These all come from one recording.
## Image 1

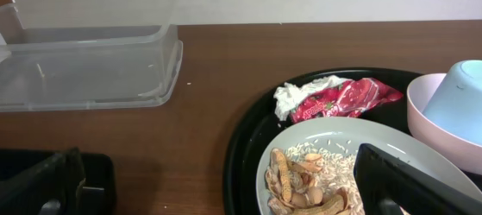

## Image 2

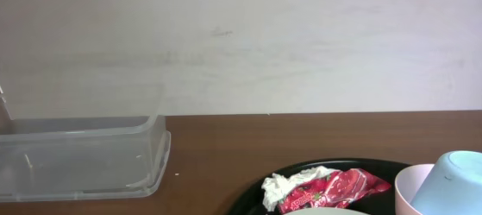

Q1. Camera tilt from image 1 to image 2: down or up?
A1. up

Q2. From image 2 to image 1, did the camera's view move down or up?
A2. down

